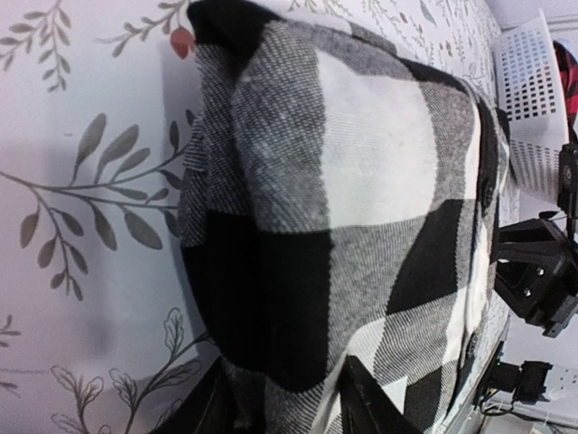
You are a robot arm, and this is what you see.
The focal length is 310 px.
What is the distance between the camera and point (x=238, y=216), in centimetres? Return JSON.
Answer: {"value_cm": 6.4}
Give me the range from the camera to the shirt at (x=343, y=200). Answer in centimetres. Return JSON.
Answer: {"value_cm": 6.2}
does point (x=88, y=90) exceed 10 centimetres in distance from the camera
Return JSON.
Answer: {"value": false}
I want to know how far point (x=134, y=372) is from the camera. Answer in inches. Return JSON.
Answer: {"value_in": 2.9}
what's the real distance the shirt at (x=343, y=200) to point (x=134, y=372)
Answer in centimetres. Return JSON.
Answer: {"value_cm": 7.5}
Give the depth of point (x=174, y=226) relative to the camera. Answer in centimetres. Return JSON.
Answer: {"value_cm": 8.2}
